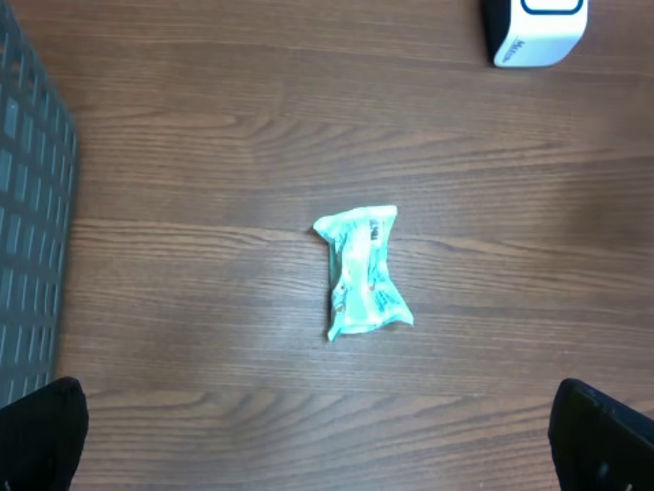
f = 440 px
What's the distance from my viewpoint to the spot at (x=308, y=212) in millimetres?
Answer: Approx. 461 millimeters.
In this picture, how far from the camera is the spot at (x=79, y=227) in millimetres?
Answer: Approx. 426 millimeters.
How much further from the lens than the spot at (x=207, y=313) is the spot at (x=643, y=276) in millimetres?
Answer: Approx. 74 millimeters.
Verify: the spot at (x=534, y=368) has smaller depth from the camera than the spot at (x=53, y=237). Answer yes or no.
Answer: No.
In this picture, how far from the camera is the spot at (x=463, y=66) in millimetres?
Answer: Approx. 525 millimeters.
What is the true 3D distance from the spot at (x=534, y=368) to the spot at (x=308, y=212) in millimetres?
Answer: Approx. 284 millimeters.
